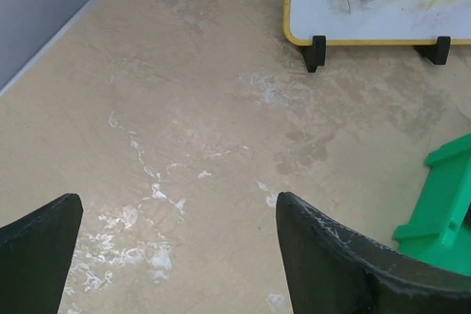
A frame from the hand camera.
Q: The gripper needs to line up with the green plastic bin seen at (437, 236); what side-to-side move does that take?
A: 20.4 centimeters right
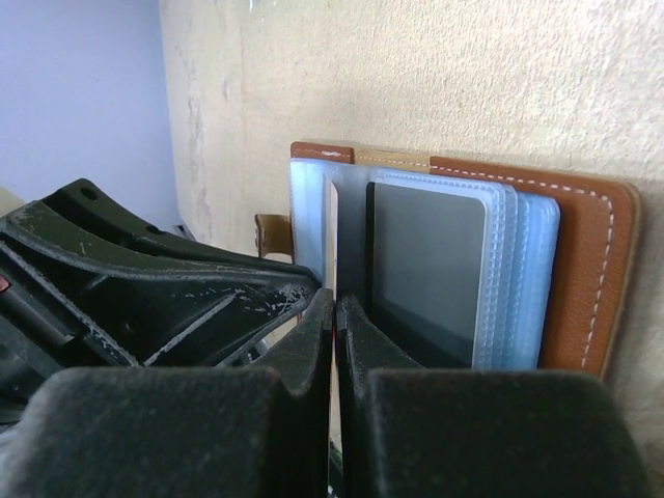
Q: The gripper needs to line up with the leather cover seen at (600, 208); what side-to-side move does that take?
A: 5.0 centimeters right
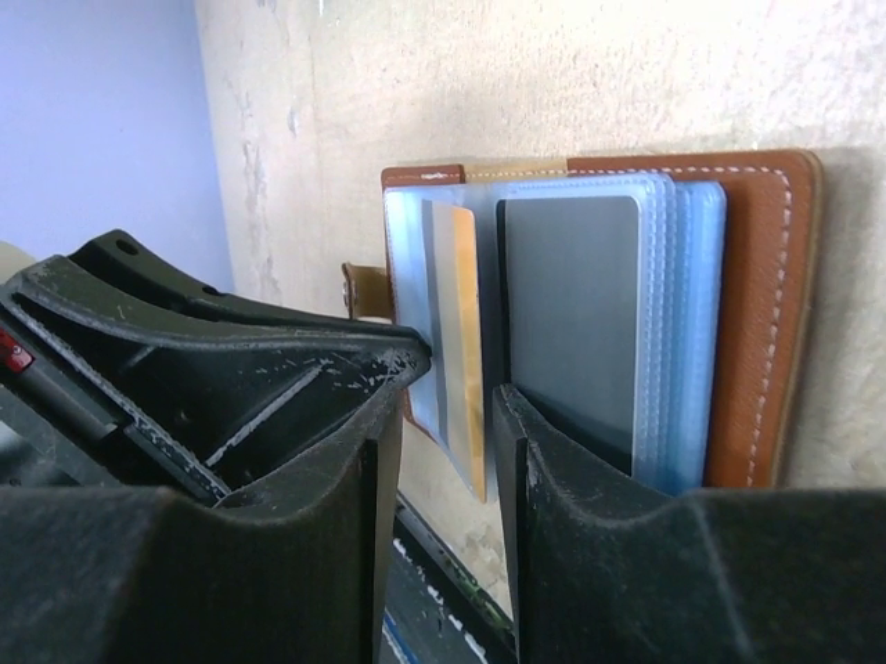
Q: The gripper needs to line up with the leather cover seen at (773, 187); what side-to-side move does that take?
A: 5.0 centimeters right
